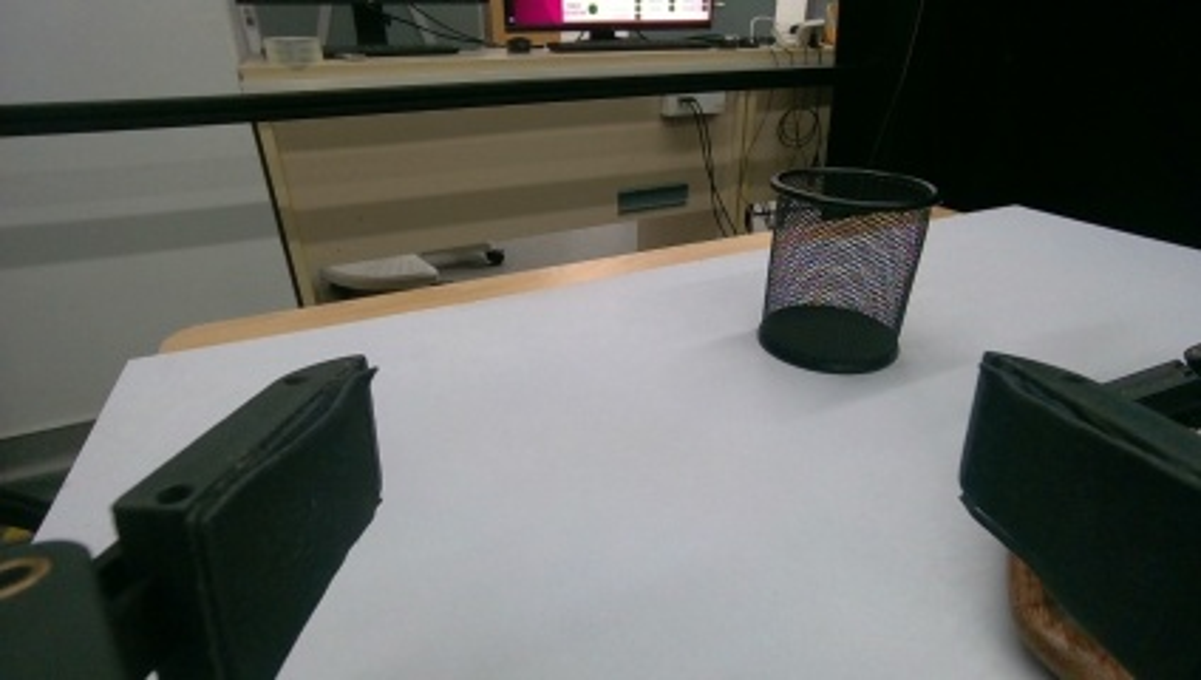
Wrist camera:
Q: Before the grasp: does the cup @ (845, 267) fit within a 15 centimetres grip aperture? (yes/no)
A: yes
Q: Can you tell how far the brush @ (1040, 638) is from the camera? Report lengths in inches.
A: Around 7.1 inches.
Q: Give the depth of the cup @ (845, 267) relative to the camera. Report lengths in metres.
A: The camera is 0.322 metres from the cup @ (845, 267).
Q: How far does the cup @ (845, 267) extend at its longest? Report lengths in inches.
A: 5.0 inches or so.
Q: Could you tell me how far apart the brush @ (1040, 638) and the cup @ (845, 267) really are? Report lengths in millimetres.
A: Around 190 millimetres, point to point.
